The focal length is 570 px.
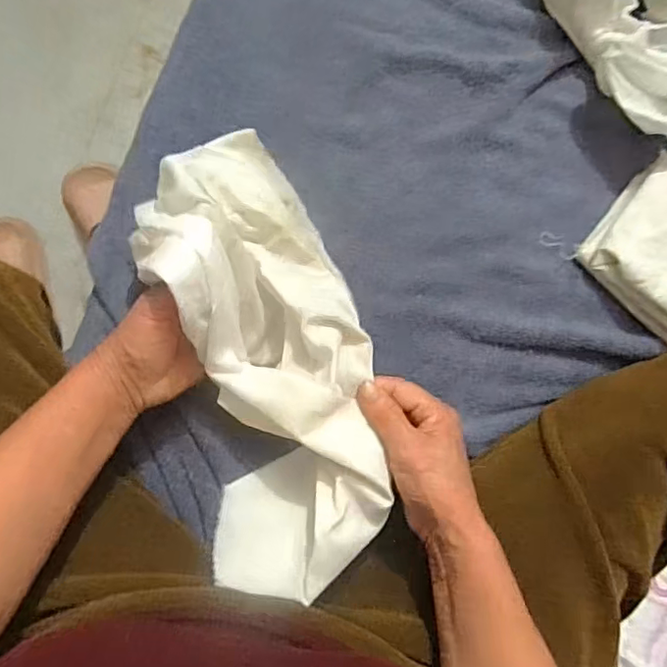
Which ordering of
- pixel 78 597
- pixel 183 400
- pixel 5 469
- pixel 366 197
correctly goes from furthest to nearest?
pixel 366 197 → pixel 183 400 → pixel 78 597 → pixel 5 469

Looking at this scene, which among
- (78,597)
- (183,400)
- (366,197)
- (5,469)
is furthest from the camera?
(366,197)

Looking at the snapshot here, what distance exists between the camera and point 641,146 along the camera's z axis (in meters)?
0.56

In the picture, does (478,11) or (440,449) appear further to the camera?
(478,11)

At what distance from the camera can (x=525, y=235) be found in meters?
0.54

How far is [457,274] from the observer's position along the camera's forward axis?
518 millimetres

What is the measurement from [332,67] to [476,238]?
0.661 ft

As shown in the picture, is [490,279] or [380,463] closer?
[380,463]

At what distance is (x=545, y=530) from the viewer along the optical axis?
0.44 meters

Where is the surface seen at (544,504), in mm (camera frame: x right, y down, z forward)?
(162, 131, 441)

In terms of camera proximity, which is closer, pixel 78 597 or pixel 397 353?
pixel 78 597

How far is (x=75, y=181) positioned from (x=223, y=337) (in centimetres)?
69.3

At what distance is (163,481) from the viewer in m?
0.47

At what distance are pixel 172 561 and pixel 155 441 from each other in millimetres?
99

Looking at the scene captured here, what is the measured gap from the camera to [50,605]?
38.1 centimetres

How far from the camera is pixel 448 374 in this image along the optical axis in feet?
1.67

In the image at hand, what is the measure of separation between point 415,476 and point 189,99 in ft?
1.24

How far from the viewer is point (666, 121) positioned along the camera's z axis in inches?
19.62

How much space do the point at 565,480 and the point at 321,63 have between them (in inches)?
15.97

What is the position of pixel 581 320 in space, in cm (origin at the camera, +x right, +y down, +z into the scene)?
(23.1, -1.2, 53.5)

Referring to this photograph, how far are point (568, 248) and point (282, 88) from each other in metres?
0.30

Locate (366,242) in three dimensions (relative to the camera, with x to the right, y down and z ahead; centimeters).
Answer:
(2.9, -8.0, 50.6)

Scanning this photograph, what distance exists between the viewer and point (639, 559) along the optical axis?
43.4 cm
